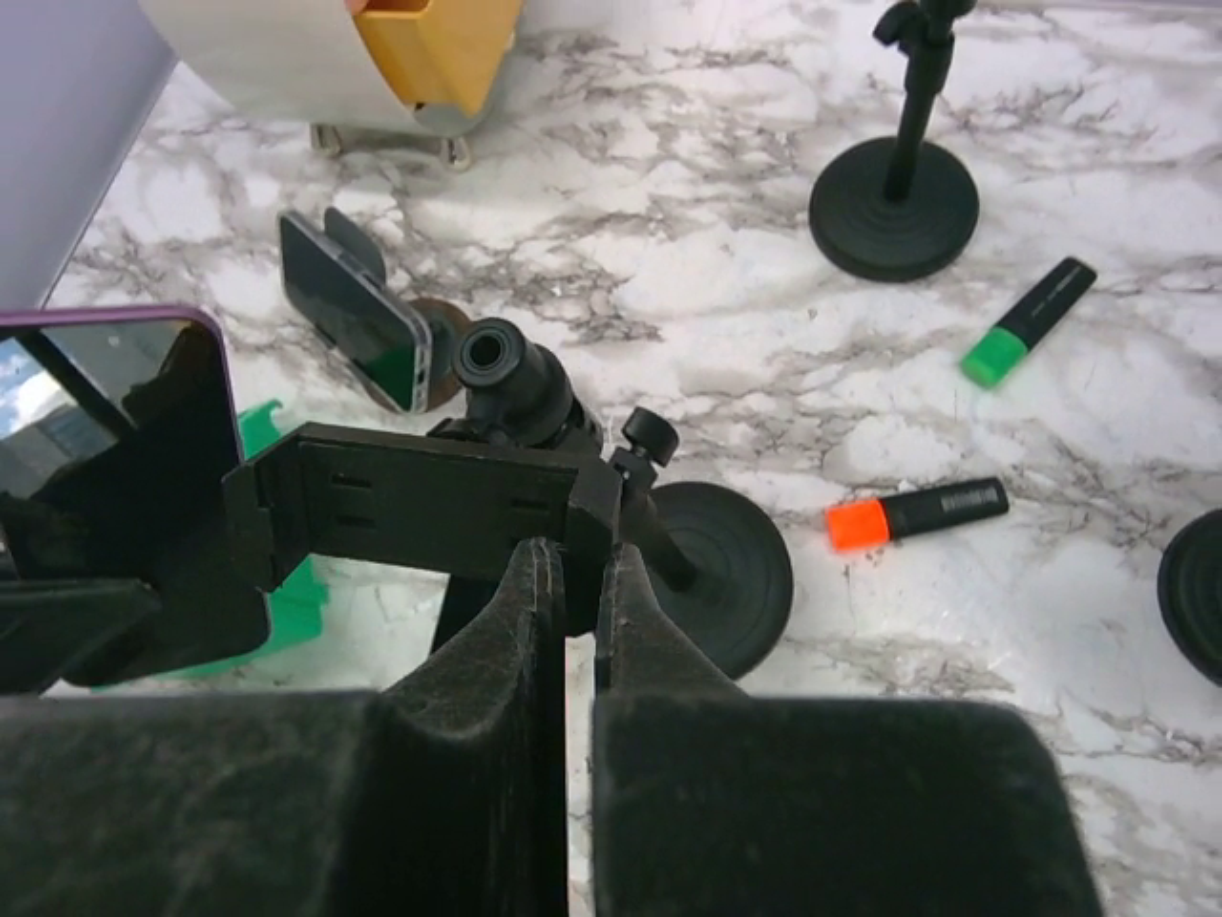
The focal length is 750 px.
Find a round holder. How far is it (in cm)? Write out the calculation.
Location: (884, 239)
Edge pixels: (810, 210), (978, 210)
Apparent size = 978 - 810 = 168 px
Real size ≈ 11.0 cm
Depth = focal length × real size / apparent size = 750 × 11.0 / 168 = 49.1 cm
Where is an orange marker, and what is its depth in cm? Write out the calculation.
Location: (867, 524)
Edge pixels: (829, 531), (1005, 496)
Apparent size = √((1005 - 829)² + (531 - 496)²) = 179 px
Real size ≈ 10.5 cm
Depth = focal length × real size / apparent size = 750 × 10.5 / 179 = 44.0 cm
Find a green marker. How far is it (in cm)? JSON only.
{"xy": [1012, 339], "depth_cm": 46.7}
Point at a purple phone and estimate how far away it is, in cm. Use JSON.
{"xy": [121, 444], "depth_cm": 23.0}
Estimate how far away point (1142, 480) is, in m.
0.44
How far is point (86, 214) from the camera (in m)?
0.71
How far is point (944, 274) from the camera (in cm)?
50.6
